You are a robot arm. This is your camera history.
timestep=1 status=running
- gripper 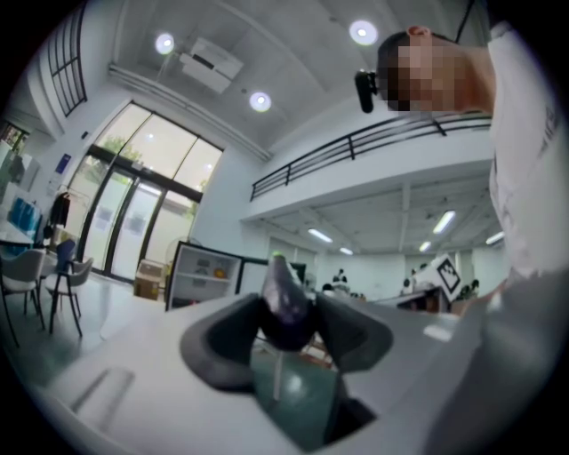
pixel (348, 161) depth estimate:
2.02m
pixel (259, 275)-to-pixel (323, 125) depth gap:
2.30m
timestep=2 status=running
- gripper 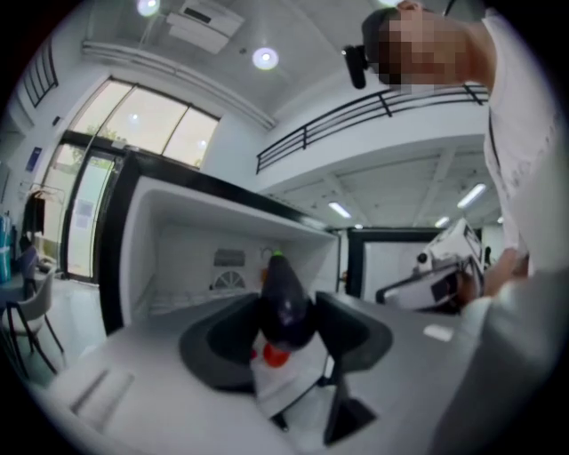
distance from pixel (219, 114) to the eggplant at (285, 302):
4.56m
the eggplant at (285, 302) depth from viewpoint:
0.08m
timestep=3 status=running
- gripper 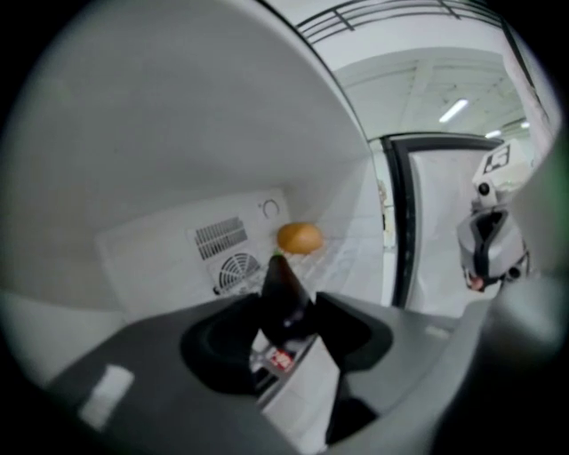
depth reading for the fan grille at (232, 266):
0.20m
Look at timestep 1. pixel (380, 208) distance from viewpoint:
2.42m
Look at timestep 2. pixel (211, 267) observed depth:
0.30m
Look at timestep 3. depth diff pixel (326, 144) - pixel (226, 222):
-0.10m
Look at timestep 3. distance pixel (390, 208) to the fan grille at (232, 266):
0.29m
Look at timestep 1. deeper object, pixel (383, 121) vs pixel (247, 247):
pixel (247, 247)
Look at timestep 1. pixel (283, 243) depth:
4.92m
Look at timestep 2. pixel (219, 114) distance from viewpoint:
2.83m
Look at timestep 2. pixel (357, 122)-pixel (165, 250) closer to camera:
pixel (165, 250)
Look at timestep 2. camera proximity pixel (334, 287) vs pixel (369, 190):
pixel (334, 287)
